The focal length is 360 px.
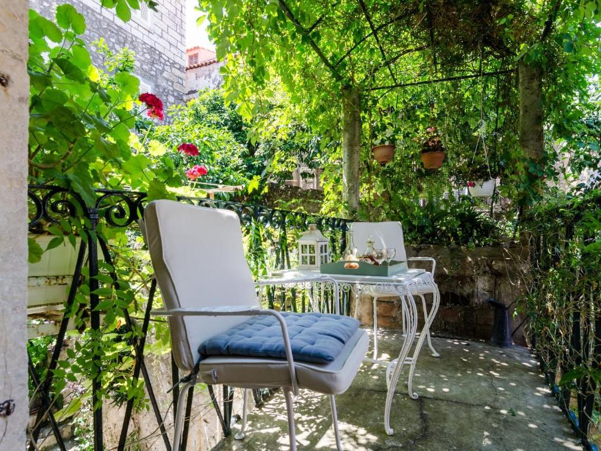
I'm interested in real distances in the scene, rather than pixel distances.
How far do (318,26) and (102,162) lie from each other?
9.01ft

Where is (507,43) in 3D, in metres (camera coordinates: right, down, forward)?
(2.01, -1.77, 3.44)

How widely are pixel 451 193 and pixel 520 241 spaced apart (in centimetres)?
95

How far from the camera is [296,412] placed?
2.01 meters

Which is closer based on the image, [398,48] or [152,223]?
[152,223]

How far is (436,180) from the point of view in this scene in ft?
14.0

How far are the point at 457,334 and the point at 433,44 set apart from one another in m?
3.00

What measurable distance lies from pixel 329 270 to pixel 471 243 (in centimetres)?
205

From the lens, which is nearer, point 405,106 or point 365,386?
point 365,386

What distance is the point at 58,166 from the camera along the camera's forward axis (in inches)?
43.8

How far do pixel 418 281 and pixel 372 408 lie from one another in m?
0.78

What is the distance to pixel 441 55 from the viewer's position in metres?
3.98

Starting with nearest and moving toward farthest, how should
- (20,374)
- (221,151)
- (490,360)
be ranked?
(20,374) → (490,360) → (221,151)

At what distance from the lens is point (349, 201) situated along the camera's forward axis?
4.01 m

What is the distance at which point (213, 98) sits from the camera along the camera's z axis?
31.8ft

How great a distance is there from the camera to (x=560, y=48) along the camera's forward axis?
3131mm

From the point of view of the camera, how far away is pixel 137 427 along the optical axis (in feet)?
7.19

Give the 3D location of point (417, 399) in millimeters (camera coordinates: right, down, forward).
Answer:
(694, 1026, 2111)

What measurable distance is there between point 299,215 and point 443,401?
1476mm

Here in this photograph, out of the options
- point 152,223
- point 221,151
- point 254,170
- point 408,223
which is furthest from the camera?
point 254,170

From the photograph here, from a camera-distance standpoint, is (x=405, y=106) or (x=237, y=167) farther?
(x=237, y=167)

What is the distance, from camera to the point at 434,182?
4268 millimetres

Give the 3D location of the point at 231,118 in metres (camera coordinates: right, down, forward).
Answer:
(-1.79, -2.81, 9.60)
